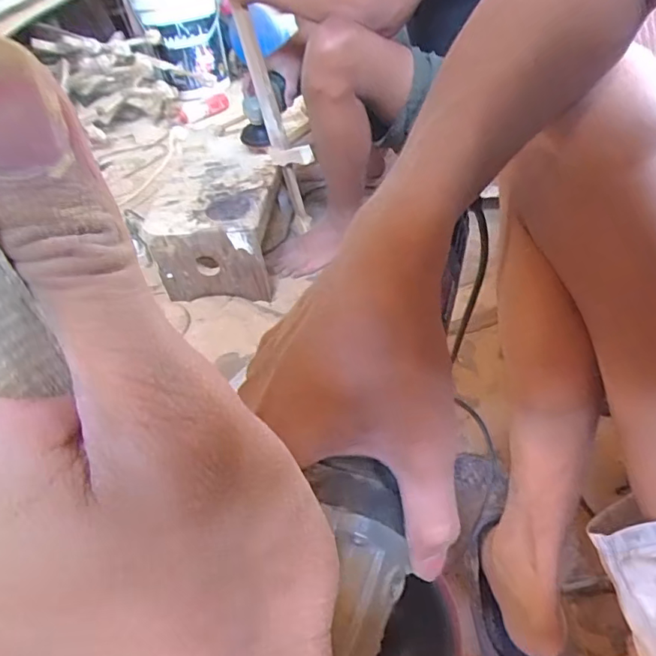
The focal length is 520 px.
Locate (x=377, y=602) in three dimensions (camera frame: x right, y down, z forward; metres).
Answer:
(0.020, 0.109, 0.207)

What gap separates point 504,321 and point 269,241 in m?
0.955

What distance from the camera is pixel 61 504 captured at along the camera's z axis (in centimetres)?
7.3

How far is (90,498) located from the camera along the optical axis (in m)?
0.075

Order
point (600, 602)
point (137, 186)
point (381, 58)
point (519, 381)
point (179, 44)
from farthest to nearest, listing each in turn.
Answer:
point (179, 44) > point (137, 186) > point (381, 58) > point (600, 602) > point (519, 381)

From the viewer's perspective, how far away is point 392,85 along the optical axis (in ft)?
3.090

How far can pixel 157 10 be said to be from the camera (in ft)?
6.770

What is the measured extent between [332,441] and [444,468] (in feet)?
0.149

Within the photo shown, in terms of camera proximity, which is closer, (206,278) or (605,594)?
(605,594)

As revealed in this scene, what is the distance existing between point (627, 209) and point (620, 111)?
0.060m

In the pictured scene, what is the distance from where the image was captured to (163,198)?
1070 millimetres

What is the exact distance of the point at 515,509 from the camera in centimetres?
50.5

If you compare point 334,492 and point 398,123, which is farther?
point 398,123

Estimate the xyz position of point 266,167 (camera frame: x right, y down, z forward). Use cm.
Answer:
(-13.3, -34.6, 111.8)

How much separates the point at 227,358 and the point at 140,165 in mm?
909

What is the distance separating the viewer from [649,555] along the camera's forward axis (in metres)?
0.373

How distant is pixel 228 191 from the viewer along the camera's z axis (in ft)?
3.456

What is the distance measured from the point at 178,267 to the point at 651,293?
87.4cm

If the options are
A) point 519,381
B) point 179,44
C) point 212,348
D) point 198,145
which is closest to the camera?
point 519,381

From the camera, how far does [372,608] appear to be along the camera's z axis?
207 mm

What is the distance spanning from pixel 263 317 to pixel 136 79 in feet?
4.245

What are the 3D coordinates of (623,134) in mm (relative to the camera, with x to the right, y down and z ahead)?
(182, -119, 320)

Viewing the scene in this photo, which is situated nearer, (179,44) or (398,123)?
(398,123)
